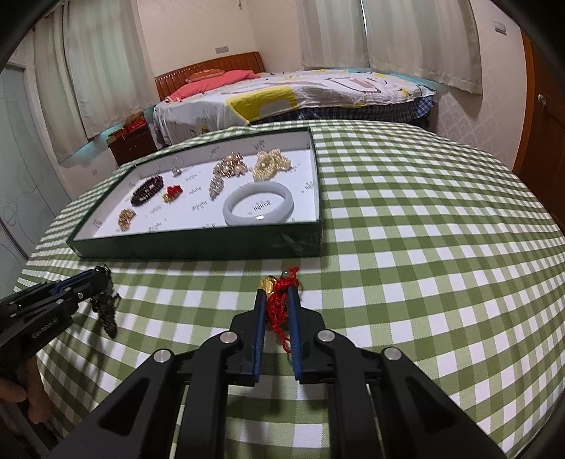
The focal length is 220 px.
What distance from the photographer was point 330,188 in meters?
0.22

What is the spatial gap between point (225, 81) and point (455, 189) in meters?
2.17

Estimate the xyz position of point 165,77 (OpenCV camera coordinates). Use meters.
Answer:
(-1.205, -1.797, 1.605)

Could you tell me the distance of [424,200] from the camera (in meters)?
0.18

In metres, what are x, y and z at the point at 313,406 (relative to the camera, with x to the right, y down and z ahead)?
(0.020, 0.086, 0.088)

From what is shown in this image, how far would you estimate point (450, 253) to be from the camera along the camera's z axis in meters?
0.14

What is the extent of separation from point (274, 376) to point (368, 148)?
31.1 cm

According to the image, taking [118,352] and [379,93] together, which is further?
[379,93]

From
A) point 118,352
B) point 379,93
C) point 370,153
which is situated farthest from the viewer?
point 379,93

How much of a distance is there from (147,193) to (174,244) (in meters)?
0.17

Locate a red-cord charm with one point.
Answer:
(279, 311)

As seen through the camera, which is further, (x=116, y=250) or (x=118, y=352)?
(x=116, y=250)

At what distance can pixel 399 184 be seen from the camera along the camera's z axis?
8.18 inches

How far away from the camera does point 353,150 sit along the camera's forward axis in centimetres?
28.0

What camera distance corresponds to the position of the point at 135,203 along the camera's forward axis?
270 mm

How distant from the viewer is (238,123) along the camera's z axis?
1.654ft

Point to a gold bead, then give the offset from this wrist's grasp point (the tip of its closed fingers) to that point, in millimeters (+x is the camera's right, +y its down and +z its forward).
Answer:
(267,282), offset (-7, -10, 7)

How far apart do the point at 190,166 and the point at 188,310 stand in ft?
0.88

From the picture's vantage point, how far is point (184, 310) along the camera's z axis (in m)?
0.14
